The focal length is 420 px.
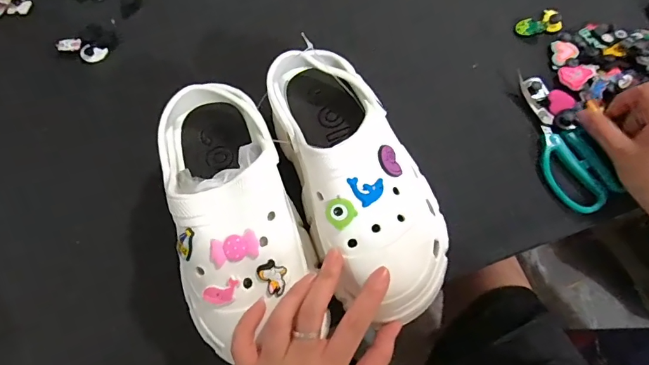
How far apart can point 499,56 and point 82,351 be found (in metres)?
0.51

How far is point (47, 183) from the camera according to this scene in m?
0.42

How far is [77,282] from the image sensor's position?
1.299 feet

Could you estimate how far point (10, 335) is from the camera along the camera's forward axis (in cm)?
38.4

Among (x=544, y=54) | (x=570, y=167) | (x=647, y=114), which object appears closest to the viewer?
(x=647, y=114)

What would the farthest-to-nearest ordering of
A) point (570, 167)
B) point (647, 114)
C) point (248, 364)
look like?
point (570, 167) > point (647, 114) > point (248, 364)

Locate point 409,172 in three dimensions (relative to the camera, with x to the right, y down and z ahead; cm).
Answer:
(7.2, -0.9, 35.1)

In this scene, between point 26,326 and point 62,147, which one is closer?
point 26,326

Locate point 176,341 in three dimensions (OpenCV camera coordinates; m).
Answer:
(-0.135, 0.146, 0.381)

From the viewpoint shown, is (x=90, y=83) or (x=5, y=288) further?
(x=90, y=83)

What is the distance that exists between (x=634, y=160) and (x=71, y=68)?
583mm

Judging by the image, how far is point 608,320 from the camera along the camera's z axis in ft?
3.56

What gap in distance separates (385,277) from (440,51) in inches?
11.90

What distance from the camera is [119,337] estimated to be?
1.255 feet

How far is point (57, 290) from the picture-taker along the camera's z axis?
0.39 m

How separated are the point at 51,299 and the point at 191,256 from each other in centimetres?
18.5

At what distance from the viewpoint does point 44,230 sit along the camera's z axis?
16.07 inches

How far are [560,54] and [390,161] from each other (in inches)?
10.34

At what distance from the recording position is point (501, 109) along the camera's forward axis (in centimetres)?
44.2

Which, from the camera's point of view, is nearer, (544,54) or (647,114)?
(647,114)

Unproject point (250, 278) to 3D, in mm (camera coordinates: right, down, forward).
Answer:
(-55, 72, 312)

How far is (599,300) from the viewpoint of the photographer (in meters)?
1.10

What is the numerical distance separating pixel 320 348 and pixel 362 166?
13.3cm
